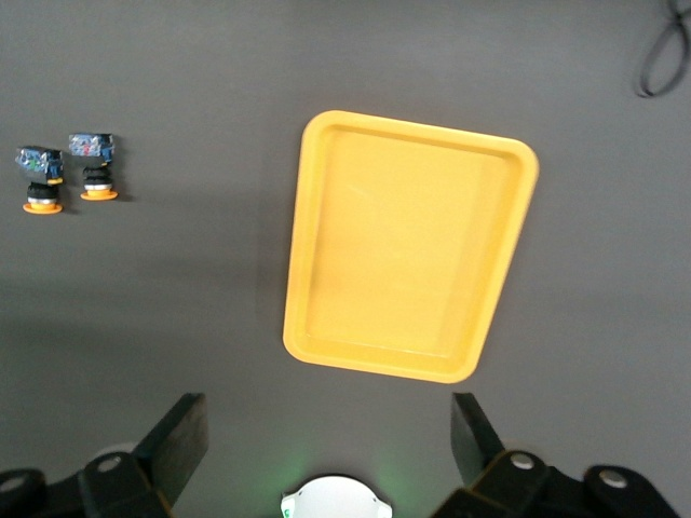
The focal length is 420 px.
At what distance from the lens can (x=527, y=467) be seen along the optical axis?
101mm

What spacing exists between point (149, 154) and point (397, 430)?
1.737 ft

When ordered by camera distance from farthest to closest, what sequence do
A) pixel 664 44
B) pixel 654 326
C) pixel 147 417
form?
pixel 147 417
pixel 654 326
pixel 664 44

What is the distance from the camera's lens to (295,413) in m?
0.651

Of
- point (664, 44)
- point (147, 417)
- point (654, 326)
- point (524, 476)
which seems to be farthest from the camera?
point (147, 417)

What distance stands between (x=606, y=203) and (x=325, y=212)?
0.343 m

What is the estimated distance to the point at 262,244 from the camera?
546 millimetres

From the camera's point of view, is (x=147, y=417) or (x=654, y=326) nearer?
(x=654, y=326)

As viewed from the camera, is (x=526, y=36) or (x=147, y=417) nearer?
(x=526, y=36)

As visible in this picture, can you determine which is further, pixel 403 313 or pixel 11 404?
pixel 11 404

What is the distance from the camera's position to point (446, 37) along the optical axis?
1.461 ft

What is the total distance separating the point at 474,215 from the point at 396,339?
0.202m

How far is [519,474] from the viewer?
10.0 cm

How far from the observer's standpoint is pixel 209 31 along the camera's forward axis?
45.4 cm

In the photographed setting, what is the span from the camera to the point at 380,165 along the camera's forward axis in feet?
1.634

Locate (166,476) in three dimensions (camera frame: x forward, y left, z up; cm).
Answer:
(12.1, 5.3, -6.3)

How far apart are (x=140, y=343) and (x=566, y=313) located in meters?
0.607

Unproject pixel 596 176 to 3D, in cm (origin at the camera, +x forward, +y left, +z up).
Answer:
(49.3, -29.5, 10.0)

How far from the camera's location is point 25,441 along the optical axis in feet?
2.306

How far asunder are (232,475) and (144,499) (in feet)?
2.342

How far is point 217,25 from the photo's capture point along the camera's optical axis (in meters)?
0.451

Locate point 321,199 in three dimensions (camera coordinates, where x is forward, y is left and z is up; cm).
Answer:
(51.5, 3.4, 7.6)

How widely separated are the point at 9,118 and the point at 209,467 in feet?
1.936
